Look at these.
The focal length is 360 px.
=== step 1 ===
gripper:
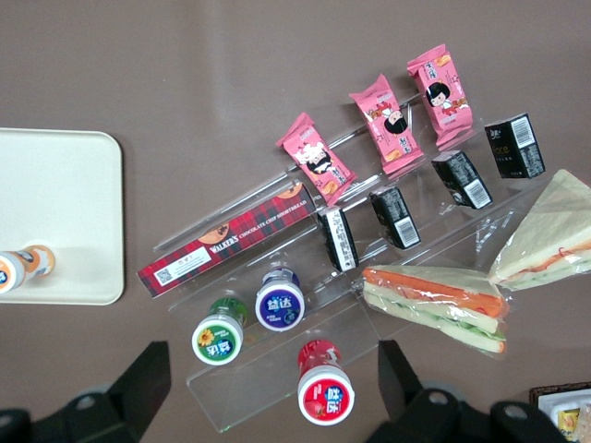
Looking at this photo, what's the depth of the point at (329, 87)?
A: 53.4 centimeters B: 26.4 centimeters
A
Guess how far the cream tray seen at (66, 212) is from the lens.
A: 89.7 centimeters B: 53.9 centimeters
B
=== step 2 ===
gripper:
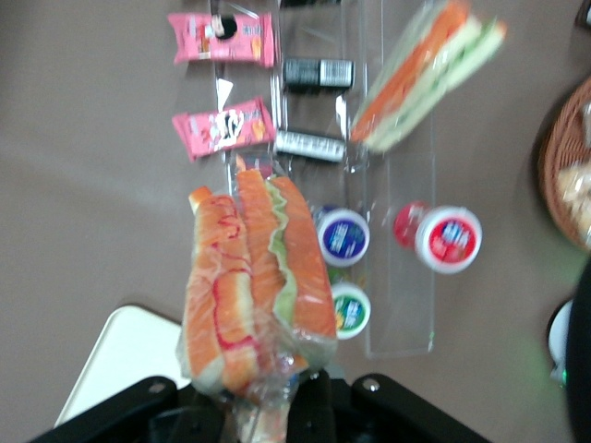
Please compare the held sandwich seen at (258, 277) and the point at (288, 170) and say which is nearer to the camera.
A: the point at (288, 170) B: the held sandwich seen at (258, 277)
B
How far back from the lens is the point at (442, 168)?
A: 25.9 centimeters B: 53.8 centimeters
B
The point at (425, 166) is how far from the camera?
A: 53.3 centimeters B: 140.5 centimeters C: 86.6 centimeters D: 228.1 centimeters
A
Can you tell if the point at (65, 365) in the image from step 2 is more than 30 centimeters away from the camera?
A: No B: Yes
B
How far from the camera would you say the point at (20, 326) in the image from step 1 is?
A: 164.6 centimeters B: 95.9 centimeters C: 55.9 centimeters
C
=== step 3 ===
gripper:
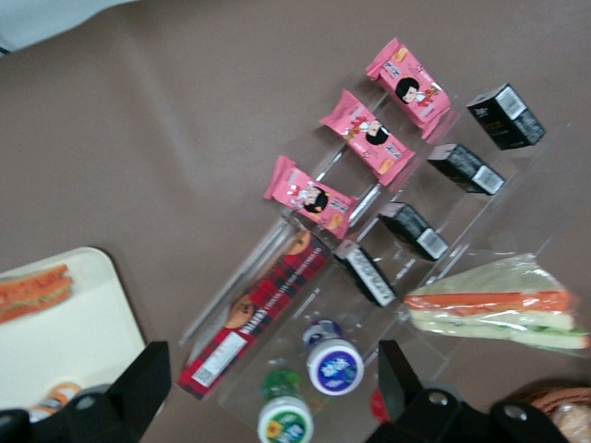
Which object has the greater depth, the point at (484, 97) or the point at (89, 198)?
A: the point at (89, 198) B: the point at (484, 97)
A
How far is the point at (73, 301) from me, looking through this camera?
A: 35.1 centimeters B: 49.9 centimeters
B
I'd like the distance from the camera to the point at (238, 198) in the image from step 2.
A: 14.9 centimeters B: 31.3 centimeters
A
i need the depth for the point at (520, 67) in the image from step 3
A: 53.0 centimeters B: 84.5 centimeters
A
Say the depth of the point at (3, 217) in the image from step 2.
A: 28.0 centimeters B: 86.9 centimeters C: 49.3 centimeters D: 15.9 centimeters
C
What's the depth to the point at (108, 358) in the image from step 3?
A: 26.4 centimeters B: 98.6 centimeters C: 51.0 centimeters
C
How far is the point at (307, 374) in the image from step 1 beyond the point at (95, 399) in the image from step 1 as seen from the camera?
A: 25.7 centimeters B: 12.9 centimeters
A
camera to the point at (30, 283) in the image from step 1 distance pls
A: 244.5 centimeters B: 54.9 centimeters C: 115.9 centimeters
B
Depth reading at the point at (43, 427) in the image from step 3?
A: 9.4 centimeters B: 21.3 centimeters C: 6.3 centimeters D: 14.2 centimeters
A
